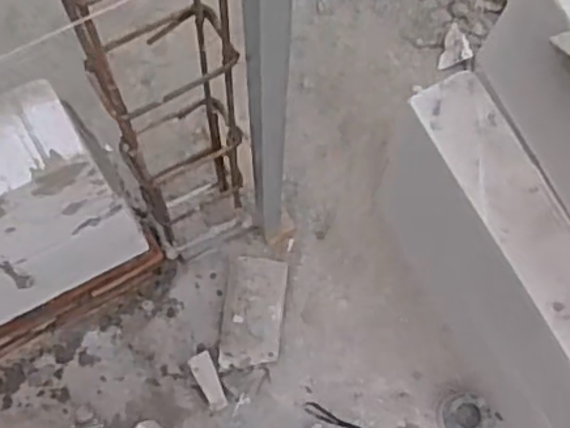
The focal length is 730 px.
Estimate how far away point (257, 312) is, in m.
1.259
